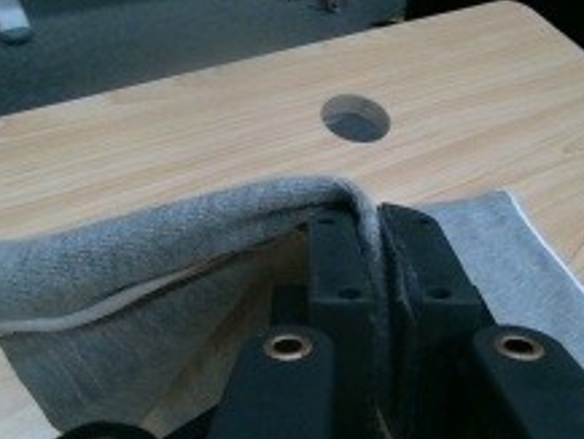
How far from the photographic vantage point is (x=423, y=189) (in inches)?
14.94

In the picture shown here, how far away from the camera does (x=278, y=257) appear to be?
0.451ft

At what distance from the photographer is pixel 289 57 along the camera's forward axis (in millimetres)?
445

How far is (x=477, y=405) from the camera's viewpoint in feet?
0.229

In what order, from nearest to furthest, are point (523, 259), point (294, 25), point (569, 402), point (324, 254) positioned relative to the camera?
point (569, 402)
point (324, 254)
point (523, 259)
point (294, 25)

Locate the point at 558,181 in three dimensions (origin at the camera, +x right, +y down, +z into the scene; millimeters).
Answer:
(186, -26, 402)

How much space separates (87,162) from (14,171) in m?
0.040

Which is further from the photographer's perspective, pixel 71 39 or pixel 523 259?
pixel 71 39

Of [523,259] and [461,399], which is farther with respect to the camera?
[523,259]

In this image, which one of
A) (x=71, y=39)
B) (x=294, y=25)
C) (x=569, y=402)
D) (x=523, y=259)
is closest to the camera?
(x=569, y=402)

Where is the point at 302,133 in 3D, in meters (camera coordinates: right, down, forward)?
(0.008, -0.058, 0.398)

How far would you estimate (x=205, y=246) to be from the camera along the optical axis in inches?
4.86

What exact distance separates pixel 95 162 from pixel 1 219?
0.062 m

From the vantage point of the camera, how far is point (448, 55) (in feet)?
1.567

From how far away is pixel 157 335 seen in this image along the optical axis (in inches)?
6.05

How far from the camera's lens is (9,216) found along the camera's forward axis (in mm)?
325

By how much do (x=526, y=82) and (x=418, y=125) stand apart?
0.120 metres

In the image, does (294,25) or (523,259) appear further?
(294,25)

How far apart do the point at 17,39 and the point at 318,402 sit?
5.044ft

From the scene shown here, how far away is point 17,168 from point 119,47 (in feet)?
3.890

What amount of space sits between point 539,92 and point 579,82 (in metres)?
0.047

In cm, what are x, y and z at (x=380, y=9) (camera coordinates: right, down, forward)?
(26.1, -61.5, 170.5)

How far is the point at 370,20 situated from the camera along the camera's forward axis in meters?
1.664
